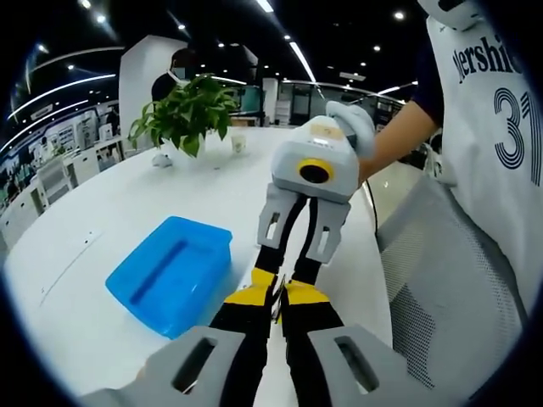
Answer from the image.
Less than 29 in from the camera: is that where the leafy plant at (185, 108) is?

yep

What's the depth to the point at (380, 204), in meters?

Looks like 2.066 m.

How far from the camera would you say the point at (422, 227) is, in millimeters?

Around 223 mm.

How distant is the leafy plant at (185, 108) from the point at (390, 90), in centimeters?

639.4 cm

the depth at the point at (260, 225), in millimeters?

Around 168 mm.

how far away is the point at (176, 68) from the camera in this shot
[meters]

It's 0.962 m away.

